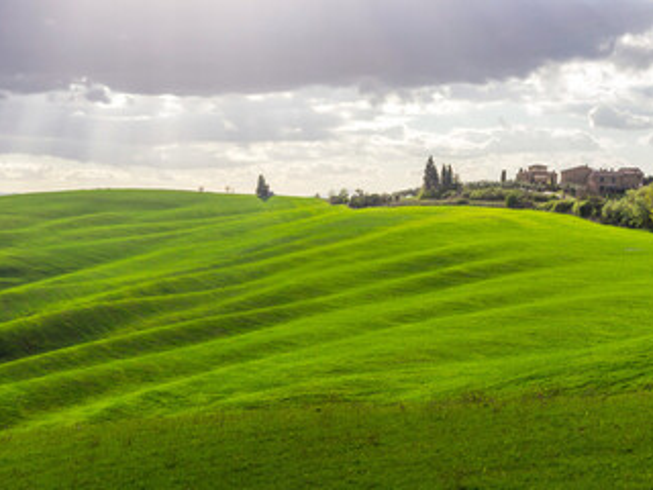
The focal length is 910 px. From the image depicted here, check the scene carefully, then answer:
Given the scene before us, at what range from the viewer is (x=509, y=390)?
5048 centimetres

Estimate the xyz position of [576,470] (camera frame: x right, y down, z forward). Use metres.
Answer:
(8.92, 8.25, 35.28)

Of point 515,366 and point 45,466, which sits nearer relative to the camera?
point 45,466

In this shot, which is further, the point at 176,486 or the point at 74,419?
the point at 74,419

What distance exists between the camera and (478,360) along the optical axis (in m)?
60.7

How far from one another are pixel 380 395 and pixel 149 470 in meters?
16.7

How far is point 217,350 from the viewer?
70.9 m

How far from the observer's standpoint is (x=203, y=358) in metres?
68.7

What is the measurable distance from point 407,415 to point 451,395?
5.58 m

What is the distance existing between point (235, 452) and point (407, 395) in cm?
1325

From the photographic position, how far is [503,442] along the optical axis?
3935 cm

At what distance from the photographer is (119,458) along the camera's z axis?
135ft

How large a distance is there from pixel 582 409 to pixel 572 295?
41.3 m

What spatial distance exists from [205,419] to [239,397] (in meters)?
6.90

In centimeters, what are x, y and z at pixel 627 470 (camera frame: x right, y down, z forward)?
(1056, 810, 3492)

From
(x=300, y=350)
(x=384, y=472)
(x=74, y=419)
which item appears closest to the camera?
(x=384, y=472)

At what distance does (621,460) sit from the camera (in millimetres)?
36023

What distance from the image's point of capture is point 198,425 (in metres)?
46.5

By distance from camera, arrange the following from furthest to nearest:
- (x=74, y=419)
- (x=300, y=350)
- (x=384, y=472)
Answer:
(x=300, y=350) → (x=74, y=419) → (x=384, y=472)

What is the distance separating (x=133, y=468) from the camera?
3935 cm

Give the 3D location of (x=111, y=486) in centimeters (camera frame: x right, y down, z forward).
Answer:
(-902, 1017, 3730)

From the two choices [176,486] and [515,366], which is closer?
[176,486]

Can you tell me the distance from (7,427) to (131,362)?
46.7 ft
